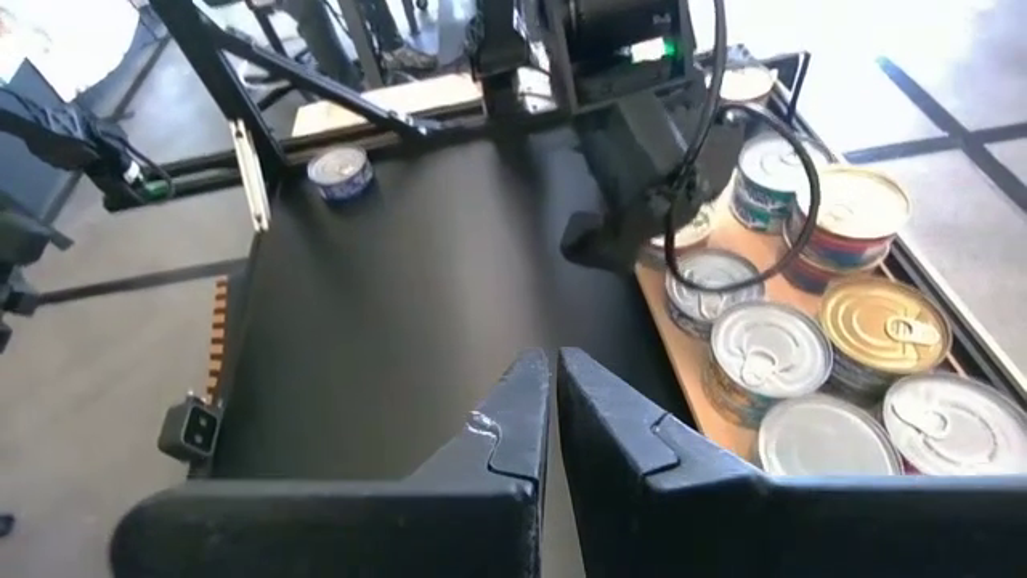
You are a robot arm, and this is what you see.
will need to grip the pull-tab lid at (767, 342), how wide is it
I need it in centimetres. 8.4 cm
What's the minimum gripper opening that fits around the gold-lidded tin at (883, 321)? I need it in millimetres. 85 mm
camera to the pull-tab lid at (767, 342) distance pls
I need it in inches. 15.6 in
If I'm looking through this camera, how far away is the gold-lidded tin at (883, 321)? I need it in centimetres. 39.1 cm
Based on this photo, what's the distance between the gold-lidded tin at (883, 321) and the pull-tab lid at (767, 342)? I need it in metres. 0.087 m
